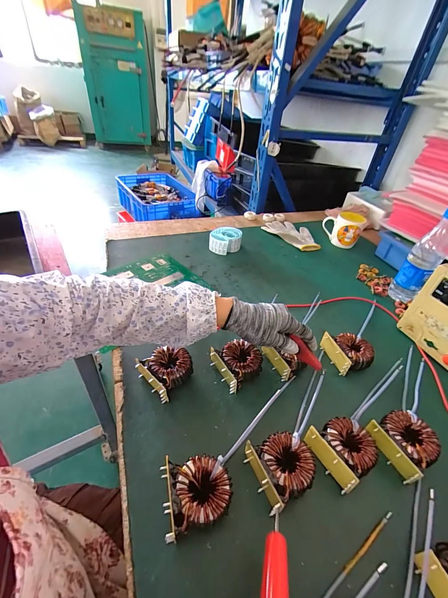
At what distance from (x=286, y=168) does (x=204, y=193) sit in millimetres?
645

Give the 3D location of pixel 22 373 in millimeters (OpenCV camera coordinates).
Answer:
(-208, 76, 272)

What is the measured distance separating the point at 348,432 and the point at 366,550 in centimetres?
11.9

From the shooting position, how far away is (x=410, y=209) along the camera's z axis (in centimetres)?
81.3

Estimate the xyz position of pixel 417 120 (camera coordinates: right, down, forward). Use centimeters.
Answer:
(74.6, -68.9, 102.3)

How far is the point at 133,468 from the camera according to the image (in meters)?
0.336

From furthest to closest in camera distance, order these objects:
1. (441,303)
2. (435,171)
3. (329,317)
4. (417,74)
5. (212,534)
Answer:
(417,74) → (435,171) → (329,317) → (441,303) → (212,534)

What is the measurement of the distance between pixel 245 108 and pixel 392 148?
121.0 centimetres

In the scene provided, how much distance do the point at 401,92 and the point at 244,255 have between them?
982mm

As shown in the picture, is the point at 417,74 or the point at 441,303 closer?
the point at 441,303

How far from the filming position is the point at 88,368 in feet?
2.002

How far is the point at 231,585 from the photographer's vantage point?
0.266 metres

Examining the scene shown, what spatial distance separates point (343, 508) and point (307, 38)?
4.243ft

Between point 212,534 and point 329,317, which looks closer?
point 212,534

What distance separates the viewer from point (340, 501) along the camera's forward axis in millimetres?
329

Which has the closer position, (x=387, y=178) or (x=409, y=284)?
(x=409, y=284)

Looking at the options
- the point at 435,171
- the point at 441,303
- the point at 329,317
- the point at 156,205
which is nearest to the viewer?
the point at 441,303

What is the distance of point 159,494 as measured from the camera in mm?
320

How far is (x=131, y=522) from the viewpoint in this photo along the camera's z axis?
0.977 ft

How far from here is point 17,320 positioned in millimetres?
244

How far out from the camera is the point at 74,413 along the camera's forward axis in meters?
1.088

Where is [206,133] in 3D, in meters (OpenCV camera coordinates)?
(-0.119, -1.153, 1.840)

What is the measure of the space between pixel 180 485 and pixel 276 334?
0.219 meters
